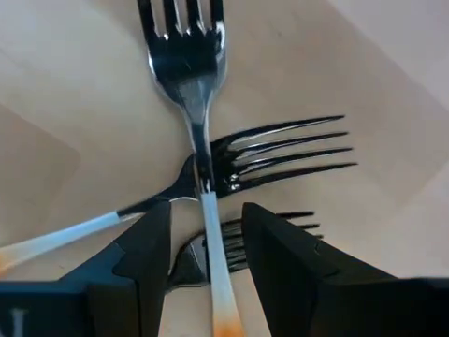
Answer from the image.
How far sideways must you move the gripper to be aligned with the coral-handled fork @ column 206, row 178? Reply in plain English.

That's 0.3 cm left.

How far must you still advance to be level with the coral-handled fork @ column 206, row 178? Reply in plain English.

Approx. 0.6 cm.

